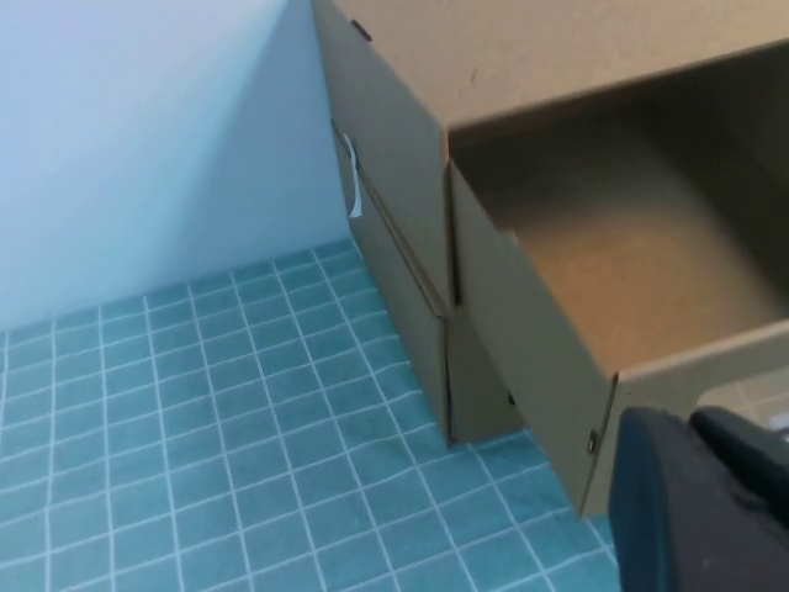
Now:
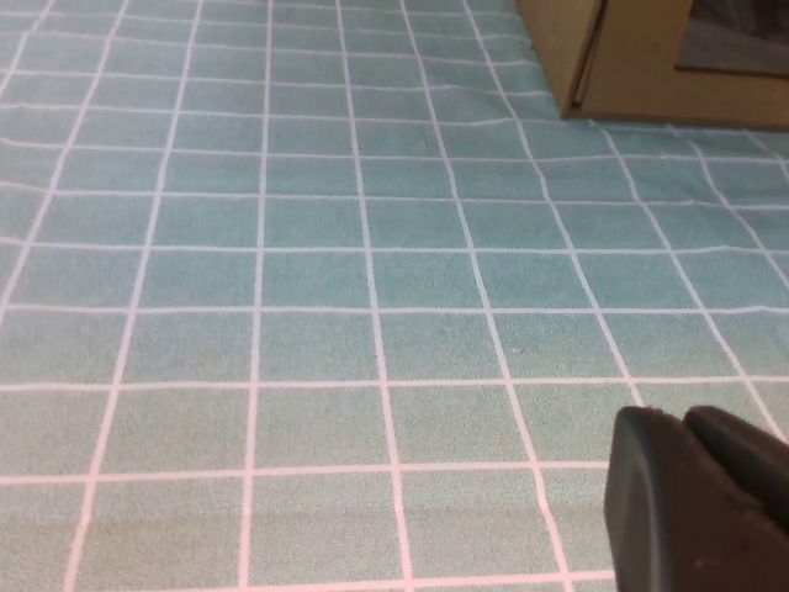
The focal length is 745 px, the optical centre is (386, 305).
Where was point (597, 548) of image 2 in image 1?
out of view
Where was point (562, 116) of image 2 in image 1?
[448, 446]
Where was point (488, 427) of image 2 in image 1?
out of view
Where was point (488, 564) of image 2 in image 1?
out of view
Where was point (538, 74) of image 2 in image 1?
[422, 401]
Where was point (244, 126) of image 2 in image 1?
[228, 549]
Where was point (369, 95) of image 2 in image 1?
[307, 476]
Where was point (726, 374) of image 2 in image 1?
out of view
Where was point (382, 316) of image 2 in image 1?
out of view
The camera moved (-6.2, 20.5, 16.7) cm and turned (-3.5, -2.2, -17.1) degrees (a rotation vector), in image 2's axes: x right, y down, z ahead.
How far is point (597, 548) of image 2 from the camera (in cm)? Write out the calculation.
Same point in image 1: out of view, so can't triangulate
Depth ≈ 23.8 cm
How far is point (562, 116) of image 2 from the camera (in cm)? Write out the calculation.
Same point in image 1: (448, 446)
Lens distortion: small
Without the rotation = (448, 446) rotated by (3.5, 2.2, 17.1) degrees = (438, 416)
Shift in y = 416 - 116 = 300 px
Pixels from centre = 416 - 305 = 111 px
Depth = (focal length × move down - pixels from centre × move ahead) / shift = (745 × 20.5 - 111 × 16.7) / 300 = (15272.5 - 1853.7) / 300 = 13418.8 / 300 = 44.7 cm
